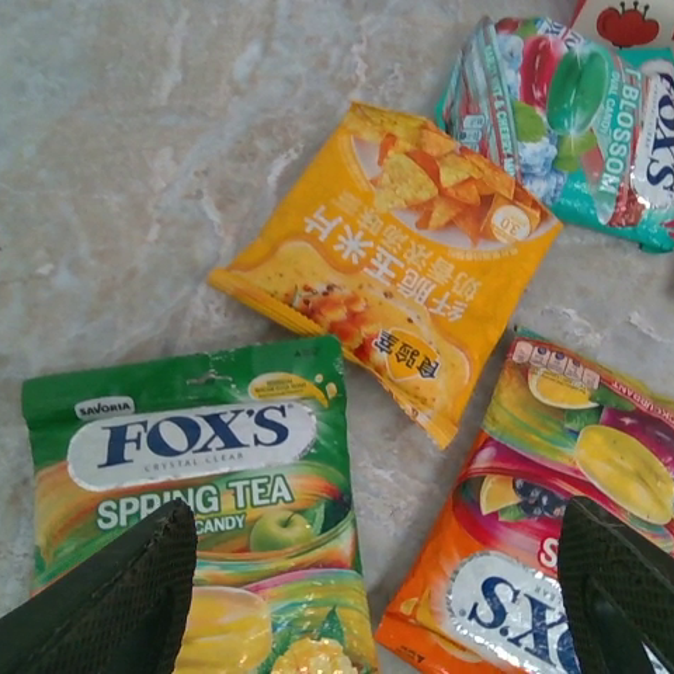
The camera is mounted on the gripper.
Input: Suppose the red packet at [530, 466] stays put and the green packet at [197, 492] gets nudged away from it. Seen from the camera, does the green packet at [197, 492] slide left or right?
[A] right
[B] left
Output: B
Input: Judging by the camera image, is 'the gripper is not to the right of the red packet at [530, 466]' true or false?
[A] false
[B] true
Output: B
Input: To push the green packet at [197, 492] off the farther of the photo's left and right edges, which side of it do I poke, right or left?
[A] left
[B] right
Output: A
